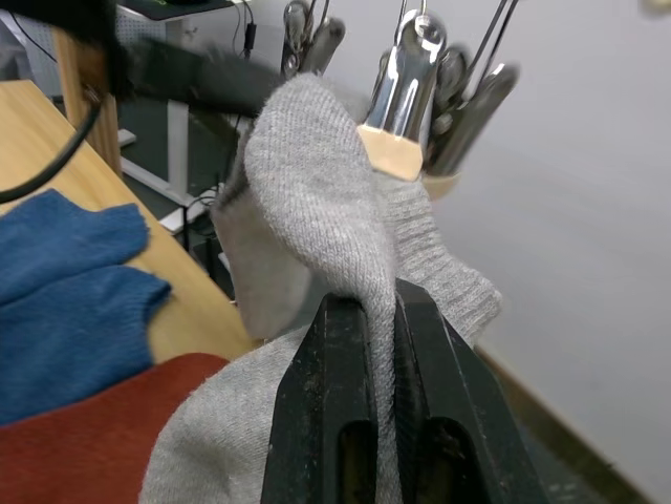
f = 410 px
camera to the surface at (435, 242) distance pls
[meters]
0.121 meters
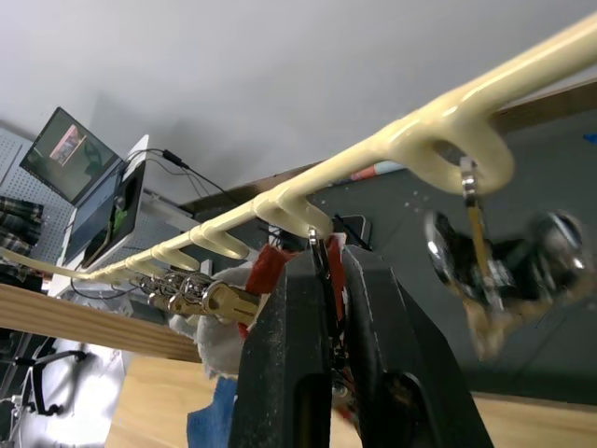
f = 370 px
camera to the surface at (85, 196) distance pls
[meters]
1.322 meters
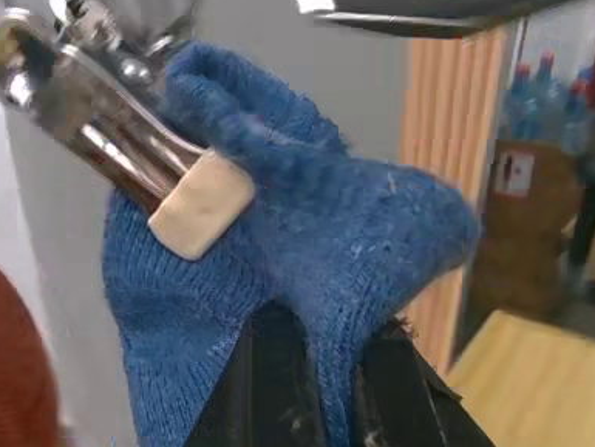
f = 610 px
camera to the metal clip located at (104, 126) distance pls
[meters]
0.101 meters
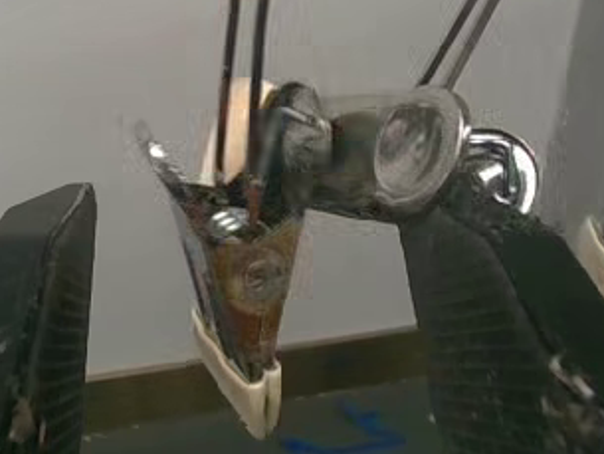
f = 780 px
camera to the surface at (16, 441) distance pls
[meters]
0.060 meters
